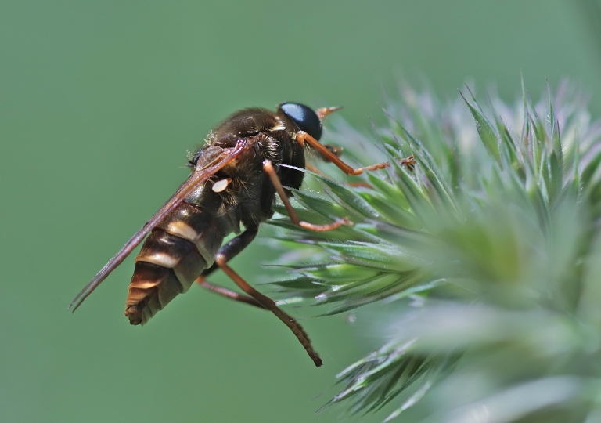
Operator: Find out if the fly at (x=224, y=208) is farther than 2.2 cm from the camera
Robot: yes
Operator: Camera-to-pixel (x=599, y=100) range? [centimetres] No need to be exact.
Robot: approximately 6 cm
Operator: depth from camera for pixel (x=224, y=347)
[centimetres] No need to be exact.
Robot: approximately 7 cm
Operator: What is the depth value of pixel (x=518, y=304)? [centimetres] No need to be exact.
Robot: approximately 4 cm
